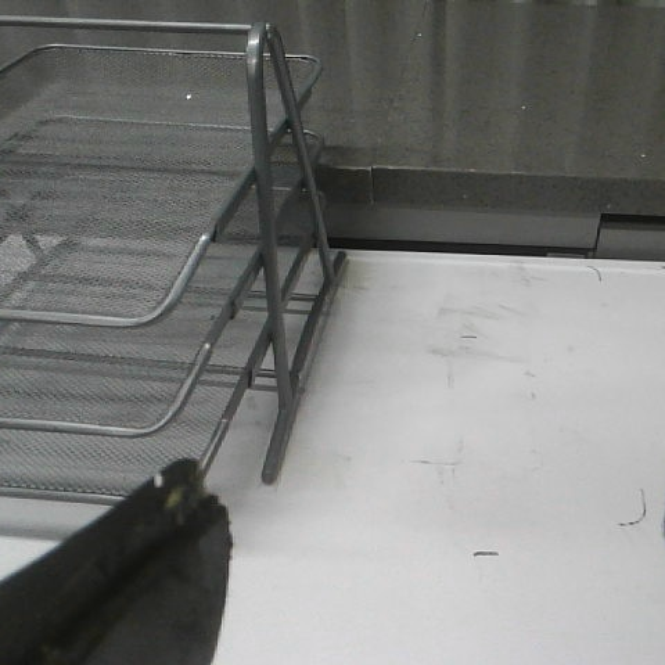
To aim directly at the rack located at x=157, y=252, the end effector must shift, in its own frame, down.
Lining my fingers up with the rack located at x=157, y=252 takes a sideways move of 17 centimeters left.
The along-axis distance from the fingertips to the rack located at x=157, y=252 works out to 30 centimeters.
